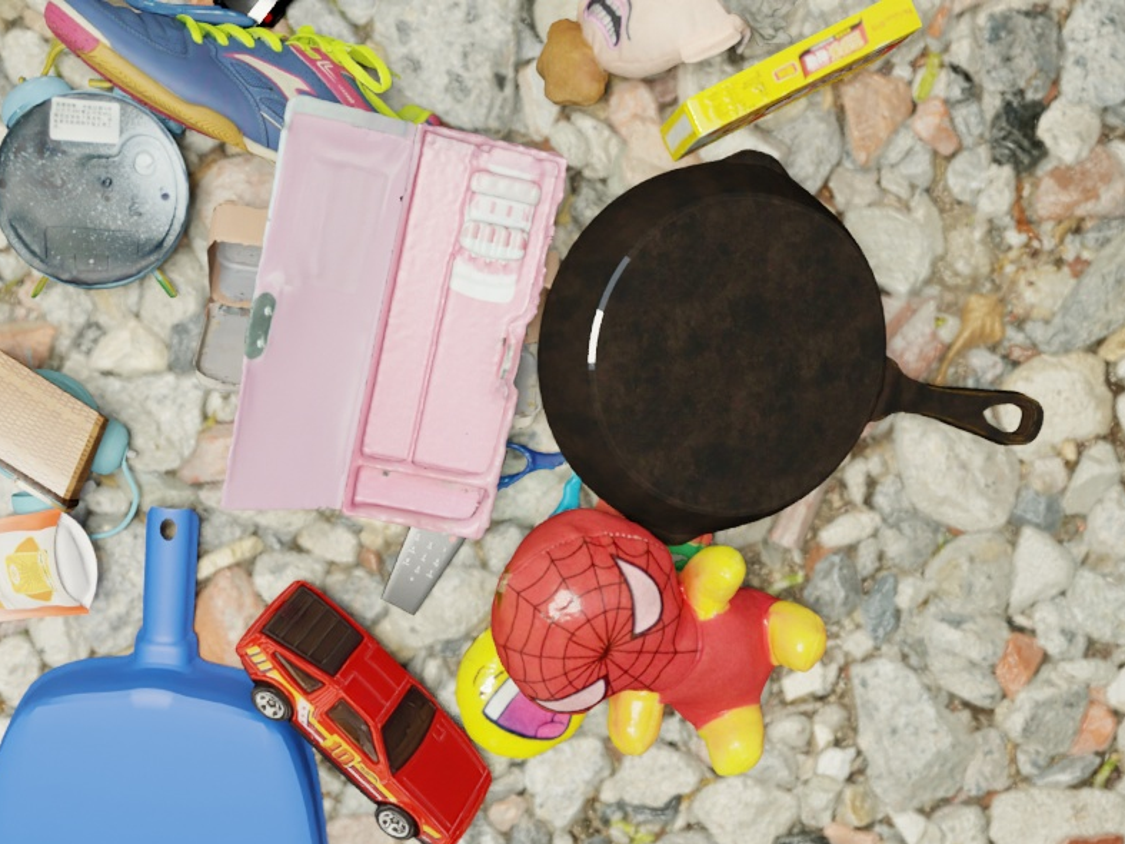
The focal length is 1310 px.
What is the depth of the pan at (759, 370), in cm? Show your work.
Endpoints: (621, 513), (1030, 398)
Actual size ≈ 26.4 cm
Apparent size = √((1030 - 621)² + (513 - 398)²) = 425 px
Depth = focal length × actual size / apparent size = 1310 × 26.4 / 425 = 81.4 cm
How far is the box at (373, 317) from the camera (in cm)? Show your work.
Endpoints: (432, 124), (354, 516)
Actual size ≈ 23.0 cm
Apparent size = √((432 - 354)² + (516 - 124)²) = 400 px
Depth = focal length × actual size / apparent size = 1310 × 23.0 / 400 = 75.3 cm
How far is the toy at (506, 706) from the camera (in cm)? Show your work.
Endpoints: (466, 650), (567, 739)
Actual size ≈ 8.8 cm
Apparent size = √((567 - 466)² + (739 - 650)²) = 135 px
Depth = focal length × actual size / apparent size = 1310 × 8.8 / 135 = 85.4 cm
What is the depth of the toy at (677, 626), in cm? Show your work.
Endpoints: (517, 548), (811, 669)
Actual size ≈ 19.8 cm
Apparent size = √((811 - 517)² + (669 - 548)²) = 318 px
Depth = focal length × actual size / apparent size = 1310 × 19.8 / 318 = 81.6 cm
